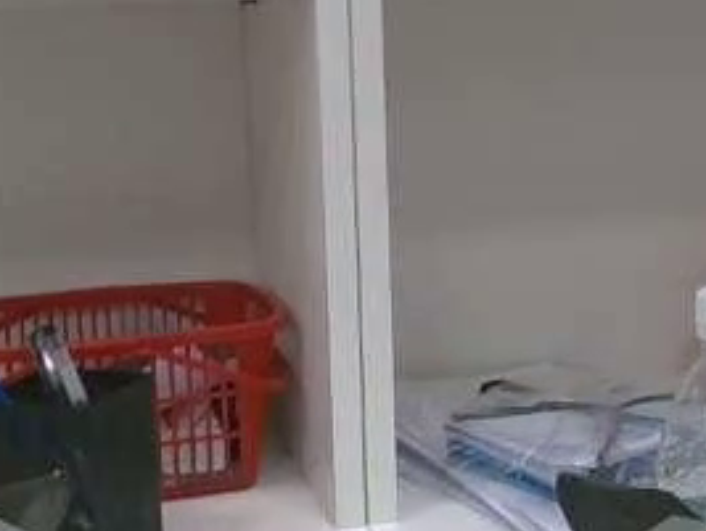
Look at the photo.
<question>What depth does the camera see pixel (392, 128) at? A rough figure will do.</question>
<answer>838 mm.</answer>
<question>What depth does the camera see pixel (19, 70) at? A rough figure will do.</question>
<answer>755 mm.</answer>
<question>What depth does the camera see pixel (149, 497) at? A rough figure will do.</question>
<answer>570 mm.</answer>
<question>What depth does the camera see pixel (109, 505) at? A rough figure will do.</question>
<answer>534 mm.</answer>
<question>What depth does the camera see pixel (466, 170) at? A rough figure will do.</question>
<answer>862 mm.</answer>
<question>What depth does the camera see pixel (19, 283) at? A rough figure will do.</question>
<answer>779 mm.</answer>
